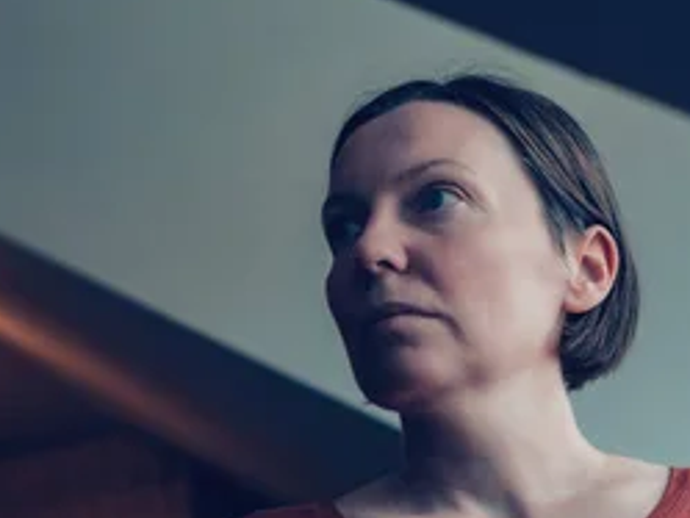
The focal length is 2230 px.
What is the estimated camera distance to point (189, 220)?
3.17 meters

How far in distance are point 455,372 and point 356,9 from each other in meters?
2.15

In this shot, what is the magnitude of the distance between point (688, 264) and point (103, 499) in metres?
2.88

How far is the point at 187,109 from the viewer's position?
3206mm

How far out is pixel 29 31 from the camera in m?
3.28

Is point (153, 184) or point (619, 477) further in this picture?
point (153, 184)

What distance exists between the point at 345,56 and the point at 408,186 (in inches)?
82.9

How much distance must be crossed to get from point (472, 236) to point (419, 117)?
2.6 inches

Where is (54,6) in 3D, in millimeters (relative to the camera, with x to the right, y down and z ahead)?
(-426, -369, 3272)

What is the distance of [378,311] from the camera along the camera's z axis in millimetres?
1005

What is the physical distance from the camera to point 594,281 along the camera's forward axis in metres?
1.09

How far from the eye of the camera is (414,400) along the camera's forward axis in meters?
1.01

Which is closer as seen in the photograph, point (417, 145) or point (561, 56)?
point (417, 145)

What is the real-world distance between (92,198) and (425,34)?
1.79ft

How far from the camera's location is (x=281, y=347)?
10.1ft

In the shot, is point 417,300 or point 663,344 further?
point 663,344

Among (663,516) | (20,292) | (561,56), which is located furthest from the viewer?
(20,292)

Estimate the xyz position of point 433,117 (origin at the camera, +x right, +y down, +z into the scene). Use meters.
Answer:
(0.04, -0.07, 1.06)

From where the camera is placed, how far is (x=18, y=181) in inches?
128

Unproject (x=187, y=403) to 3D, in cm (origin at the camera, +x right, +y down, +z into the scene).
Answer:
(-26, 24, 371)

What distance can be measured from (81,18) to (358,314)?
231 centimetres

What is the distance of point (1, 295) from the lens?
12.0ft

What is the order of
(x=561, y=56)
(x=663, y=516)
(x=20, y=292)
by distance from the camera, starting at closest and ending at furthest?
1. (x=663, y=516)
2. (x=561, y=56)
3. (x=20, y=292)
